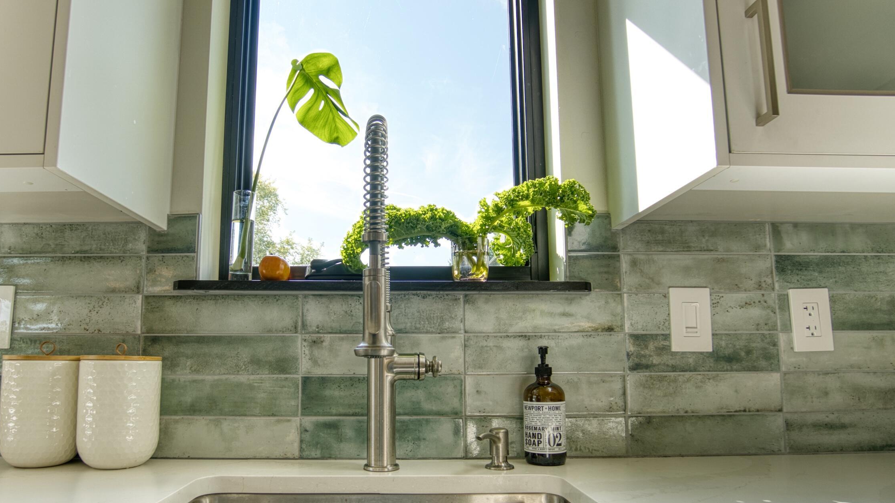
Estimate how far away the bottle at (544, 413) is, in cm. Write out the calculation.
Opposite edges: (542, 346), (546, 465)
Physical size ≈ 21.1 cm
Apparent size = √((546 - 542)² + (465 - 346)²) = 119 px
Focal length ≈ 500 px
Depth = focal length × physical size / apparent size = 500 × 21.1 / 119 = 88.7 cm
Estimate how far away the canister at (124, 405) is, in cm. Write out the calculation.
Opposite edges: (118, 354), (118, 469)
Physical size ≈ 19.6 cm
Apparent size = 469 - 354 = 115 px
Depth = focal length × physical size / apparent size = 500 × 19.6 / 115 = 85.2 cm
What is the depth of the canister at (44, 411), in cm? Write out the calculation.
Opposite edges: (40, 354), (40, 467)
Physical size ≈ 19.4 cm
Apparent size = 467 - 354 = 113 px
Depth = focal length × physical size / apparent size = 500 × 19.4 / 113 = 85.8 cm
